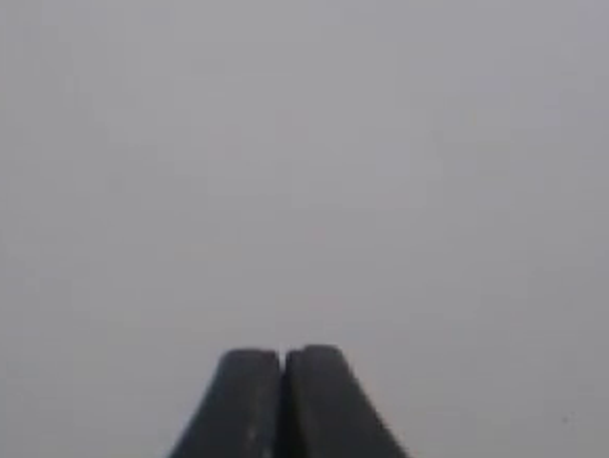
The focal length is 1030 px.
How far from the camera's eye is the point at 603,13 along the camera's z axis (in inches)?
22.92

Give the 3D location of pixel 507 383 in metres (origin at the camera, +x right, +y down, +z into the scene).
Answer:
(0.128, 0.097, 0.673)

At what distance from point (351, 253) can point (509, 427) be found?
0.163 metres

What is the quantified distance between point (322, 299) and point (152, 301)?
0.339 feet

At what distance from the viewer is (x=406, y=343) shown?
0.656 metres

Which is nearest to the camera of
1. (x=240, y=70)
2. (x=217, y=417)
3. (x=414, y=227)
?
(x=217, y=417)

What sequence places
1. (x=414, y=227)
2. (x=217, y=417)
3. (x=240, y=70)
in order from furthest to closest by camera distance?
1. (x=414, y=227)
2. (x=240, y=70)
3. (x=217, y=417)

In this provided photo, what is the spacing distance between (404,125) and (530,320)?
154mm

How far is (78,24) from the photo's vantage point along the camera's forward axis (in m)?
0.560

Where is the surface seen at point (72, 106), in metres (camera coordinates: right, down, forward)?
(-0.131, -0.069, 0.578)

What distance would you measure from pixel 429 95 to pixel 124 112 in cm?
17.5

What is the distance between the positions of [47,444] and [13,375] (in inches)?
2.07

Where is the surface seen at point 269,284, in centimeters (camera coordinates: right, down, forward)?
(-2.1, 3.4, 63.2)

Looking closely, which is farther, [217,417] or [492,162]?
[492,162]

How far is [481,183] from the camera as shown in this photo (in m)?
0.618

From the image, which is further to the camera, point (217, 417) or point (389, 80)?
point (389, 80)

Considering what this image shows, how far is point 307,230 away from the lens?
620 mm

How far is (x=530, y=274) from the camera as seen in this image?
0.644m

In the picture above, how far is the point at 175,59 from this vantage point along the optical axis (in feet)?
1.879

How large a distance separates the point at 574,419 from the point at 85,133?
0.361 metres

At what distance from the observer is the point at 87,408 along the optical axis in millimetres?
655

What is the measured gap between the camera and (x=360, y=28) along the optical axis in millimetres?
573

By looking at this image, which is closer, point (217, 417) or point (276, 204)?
point (217, 417)
